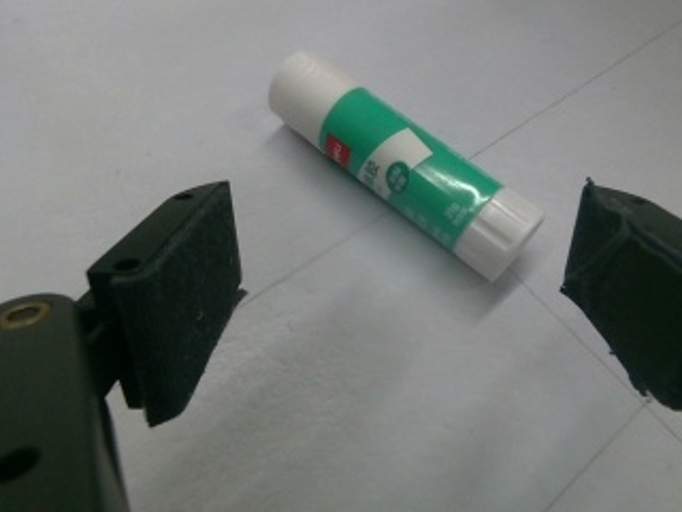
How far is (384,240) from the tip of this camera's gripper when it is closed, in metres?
0.042

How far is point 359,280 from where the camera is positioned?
142mm

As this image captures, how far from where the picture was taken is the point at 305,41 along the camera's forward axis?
19.3 centimetres

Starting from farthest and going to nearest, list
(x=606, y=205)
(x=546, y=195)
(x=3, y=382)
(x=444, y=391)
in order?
(x=546, y=195) > (x=444, y=391) > (x=606, y=205) > (x=3, y=382)

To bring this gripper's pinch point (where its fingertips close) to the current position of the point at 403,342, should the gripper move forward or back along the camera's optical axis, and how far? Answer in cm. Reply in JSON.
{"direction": "forward", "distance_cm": 2.6}

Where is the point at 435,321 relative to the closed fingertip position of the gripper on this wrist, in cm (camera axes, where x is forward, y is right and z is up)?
(2.9, 1.6, -2.4)

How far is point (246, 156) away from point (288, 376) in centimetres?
8.0

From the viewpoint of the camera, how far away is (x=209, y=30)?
0.646 feet

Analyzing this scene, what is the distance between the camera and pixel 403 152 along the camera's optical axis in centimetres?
13.4

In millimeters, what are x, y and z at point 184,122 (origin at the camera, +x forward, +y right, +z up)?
(173, -57, 49)

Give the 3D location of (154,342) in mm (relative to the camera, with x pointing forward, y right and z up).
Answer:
(76, -30, -14)

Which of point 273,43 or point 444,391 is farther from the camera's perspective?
point 273,43

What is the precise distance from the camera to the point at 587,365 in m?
0.128

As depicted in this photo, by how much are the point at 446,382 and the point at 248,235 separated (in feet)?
0.249

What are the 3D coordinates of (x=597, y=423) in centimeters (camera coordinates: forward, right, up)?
(12.1, 7.0, -4.6)

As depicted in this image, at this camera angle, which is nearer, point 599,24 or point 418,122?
point 418,122

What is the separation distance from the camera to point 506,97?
0.177 metres

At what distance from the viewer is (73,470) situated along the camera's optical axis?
49mm

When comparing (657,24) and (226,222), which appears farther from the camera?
(657,24)

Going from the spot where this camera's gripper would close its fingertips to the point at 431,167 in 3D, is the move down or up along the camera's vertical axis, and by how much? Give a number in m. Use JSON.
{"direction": "up", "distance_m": 0.021}

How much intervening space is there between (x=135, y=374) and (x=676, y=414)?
0.135 m

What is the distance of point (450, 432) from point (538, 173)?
0.309 feet

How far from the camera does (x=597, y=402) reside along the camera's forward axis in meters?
0.123

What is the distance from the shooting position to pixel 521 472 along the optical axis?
0.116 m

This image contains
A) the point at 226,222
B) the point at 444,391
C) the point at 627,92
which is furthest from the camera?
the point at 627,92

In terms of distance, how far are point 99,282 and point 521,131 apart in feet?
0.491

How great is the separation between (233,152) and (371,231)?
0.058 m
